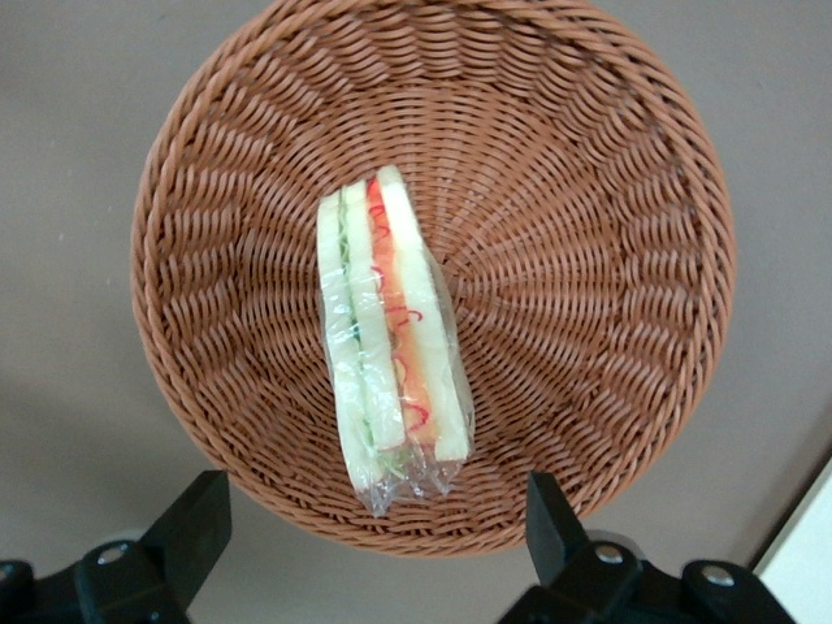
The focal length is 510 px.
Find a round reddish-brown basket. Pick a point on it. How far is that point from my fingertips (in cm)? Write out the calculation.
Where the fingertips would meet: pixel (382, 480), depth ≈ 16.3 cm
Round reddish-brown basket: pixel (555, 159), depth ≈ 26.8 cm
Forward = object depth − fingertip depth = 26.8 − 16.3 = 10.5 cm
Right of the fingertips ≈ 8.5 cm
Down from the fingertips ≈ -13.8 cm
Straight-line distance = √(forward² + right² + down²) = √(10.5² + 8.5² + (-13.8)²) = 19.3 cm
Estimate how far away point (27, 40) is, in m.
0.274
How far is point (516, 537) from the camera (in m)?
0.277
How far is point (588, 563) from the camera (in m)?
0.102
